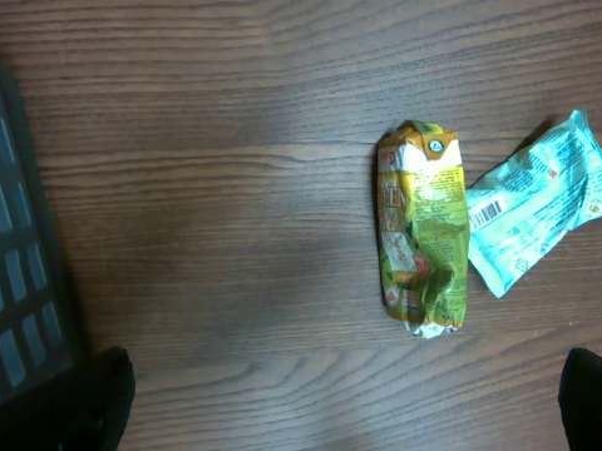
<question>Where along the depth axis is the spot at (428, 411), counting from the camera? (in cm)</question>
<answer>The depth is 32.4 cm.</answer>
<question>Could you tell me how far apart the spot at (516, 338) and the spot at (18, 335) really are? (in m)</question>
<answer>About 0.337 m apart.</answer>
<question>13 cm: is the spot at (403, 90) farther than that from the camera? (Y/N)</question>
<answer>Y.</answer>
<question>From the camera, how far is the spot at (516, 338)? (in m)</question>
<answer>Estimated at 0.319 m.</answer>
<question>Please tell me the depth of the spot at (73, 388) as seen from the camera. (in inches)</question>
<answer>Approximately 3.2 in.</answer>
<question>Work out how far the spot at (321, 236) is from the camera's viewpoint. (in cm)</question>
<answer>I'd say 30.3 cm.</answer>
